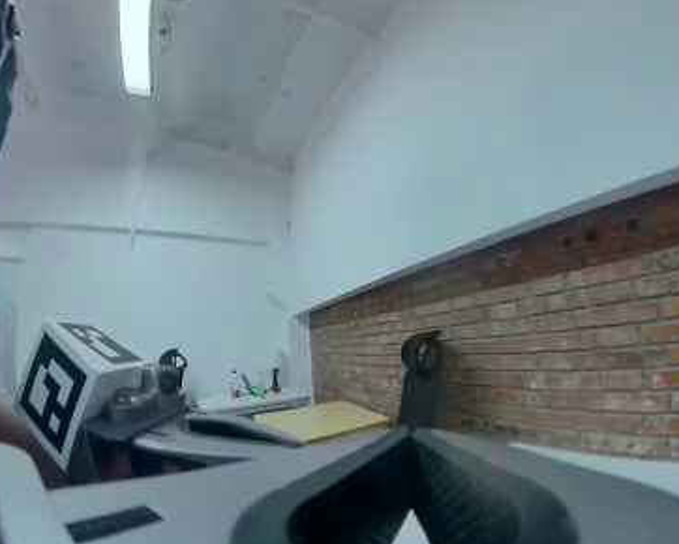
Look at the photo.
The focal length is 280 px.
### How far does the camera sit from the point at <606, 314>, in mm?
519

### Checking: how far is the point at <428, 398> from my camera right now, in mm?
902

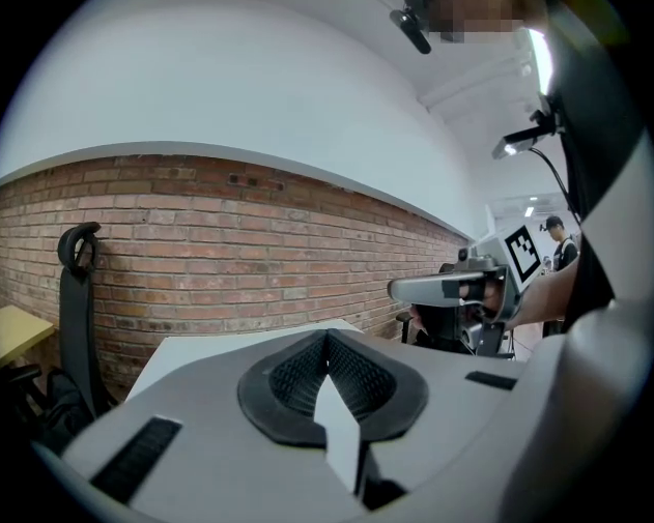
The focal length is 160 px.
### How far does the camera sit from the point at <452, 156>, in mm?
1456

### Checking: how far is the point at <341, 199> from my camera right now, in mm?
759

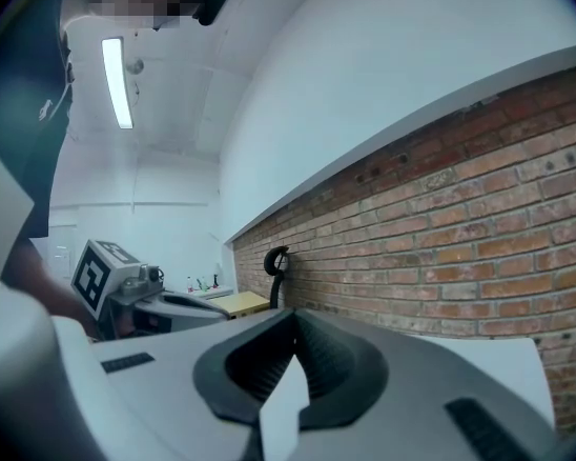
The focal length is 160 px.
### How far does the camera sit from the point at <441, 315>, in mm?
323

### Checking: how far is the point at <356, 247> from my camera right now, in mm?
614

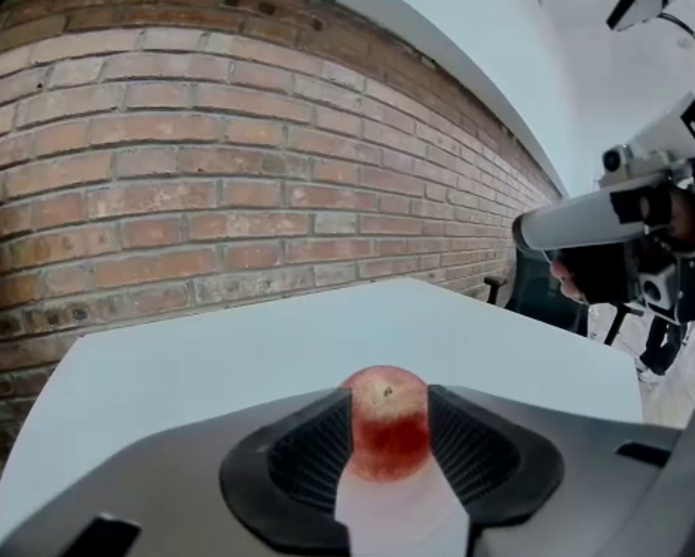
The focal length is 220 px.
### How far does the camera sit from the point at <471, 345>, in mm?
296

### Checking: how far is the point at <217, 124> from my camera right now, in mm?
332

